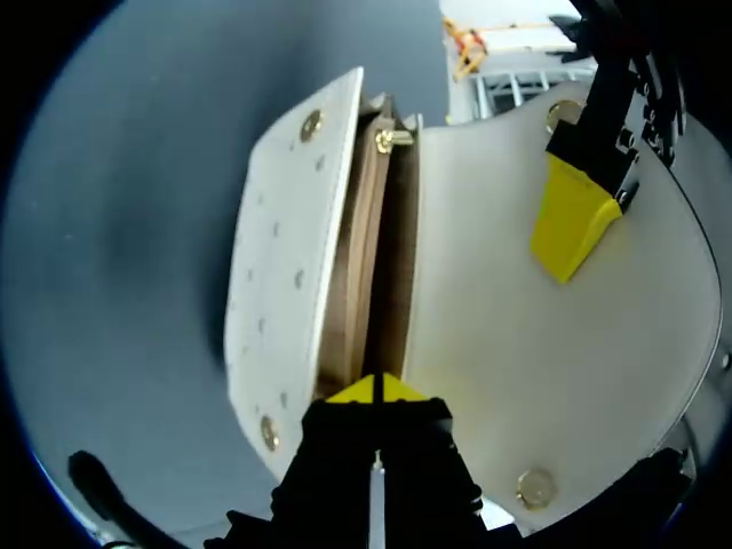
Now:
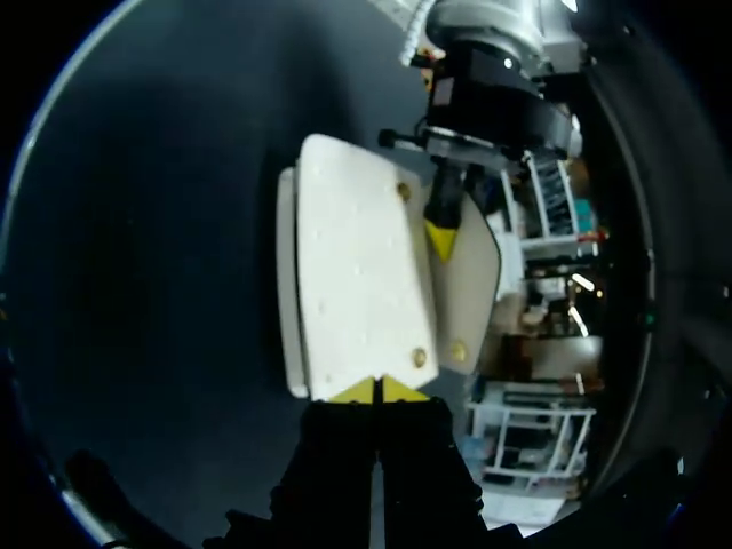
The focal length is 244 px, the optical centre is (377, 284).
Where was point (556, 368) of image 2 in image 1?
hidden
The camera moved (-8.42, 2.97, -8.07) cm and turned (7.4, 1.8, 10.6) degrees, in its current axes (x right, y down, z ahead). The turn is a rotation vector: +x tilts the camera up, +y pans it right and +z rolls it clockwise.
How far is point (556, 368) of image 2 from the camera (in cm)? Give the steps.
In image 1: hidden, so can't triangulate
Estimated depth ≈ 285.4 cm
